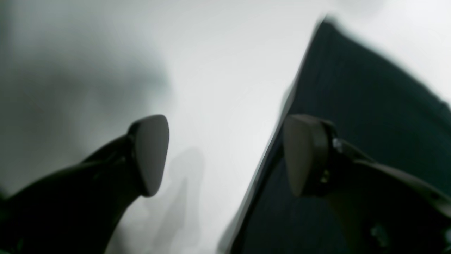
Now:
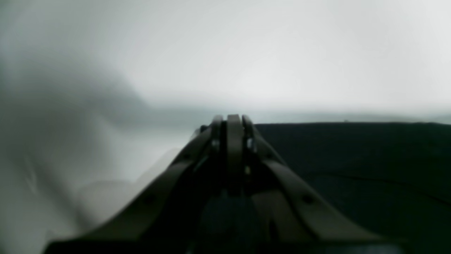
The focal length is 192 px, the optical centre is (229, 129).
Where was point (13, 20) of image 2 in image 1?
out of view
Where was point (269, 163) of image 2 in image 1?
on the gripper
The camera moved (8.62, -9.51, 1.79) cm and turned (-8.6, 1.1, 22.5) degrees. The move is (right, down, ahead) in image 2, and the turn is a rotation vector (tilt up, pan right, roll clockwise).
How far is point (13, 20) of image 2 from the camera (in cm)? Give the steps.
In image 1: out of view, so can't triangulate
Depth by eye ≈ 19.8 cm
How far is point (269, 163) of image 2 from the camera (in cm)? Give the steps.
In image 1: it moves with the camera, so can't triangulate
Depth by eye ≈ 8.1 cm
